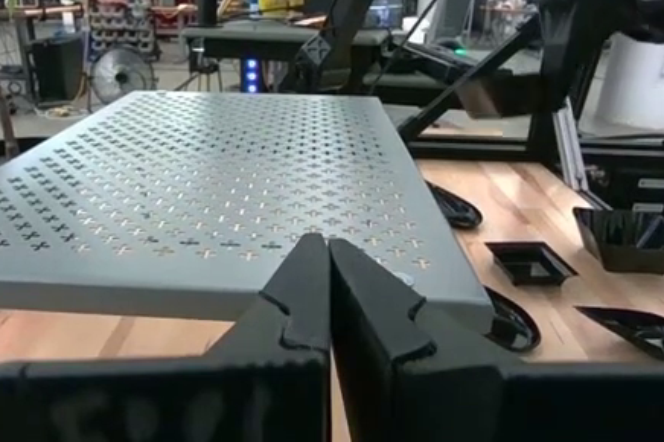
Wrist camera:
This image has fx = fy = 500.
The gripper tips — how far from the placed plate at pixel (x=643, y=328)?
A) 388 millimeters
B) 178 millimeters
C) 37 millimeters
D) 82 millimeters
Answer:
A
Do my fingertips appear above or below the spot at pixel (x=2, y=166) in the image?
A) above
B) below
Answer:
B
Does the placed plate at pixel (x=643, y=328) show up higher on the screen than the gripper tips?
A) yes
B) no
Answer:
B
